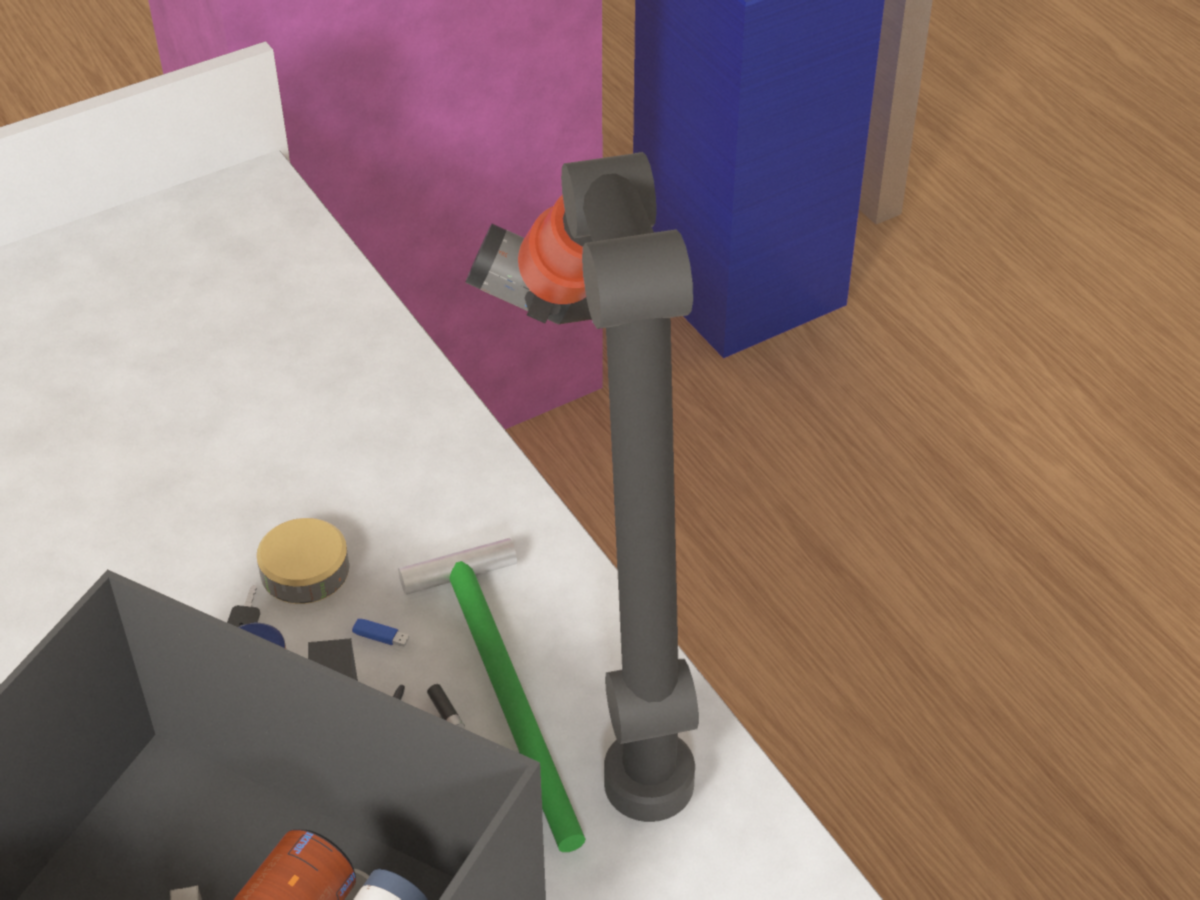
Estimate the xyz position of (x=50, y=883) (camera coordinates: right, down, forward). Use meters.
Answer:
(-0.457, 0.361, 1.555)

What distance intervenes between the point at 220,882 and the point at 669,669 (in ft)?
1.38

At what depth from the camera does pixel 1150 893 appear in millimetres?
2593

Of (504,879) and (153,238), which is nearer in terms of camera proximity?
(504,879)

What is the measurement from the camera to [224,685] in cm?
153.0

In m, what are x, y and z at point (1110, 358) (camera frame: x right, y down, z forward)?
(0.913, -0.164, 3.341)

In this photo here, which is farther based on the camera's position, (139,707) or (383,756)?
(139,707)

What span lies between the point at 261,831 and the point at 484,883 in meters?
0.31

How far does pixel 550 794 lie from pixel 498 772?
7.63 inches

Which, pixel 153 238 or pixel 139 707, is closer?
pixel 139 707

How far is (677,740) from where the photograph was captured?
1.57 m

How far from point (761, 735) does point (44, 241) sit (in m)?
1.27

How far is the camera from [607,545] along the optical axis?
3037mm

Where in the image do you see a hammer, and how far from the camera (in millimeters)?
(500, 669), 1680 millimeters

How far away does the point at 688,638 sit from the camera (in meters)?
2.90

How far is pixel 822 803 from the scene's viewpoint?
2.70 m

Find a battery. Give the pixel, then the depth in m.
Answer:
(444, 705), 1.667 m

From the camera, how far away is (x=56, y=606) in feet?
5.79

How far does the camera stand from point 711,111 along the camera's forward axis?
302.8 centimetres
